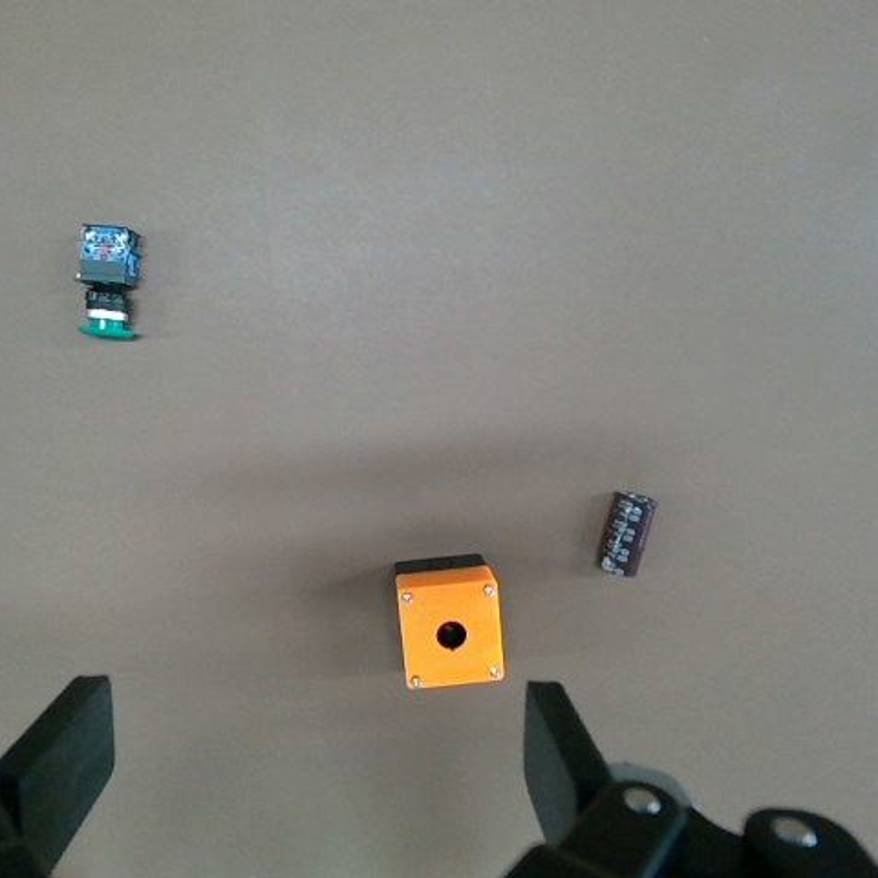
- the orange-capped switch breadth (inches): 2.8
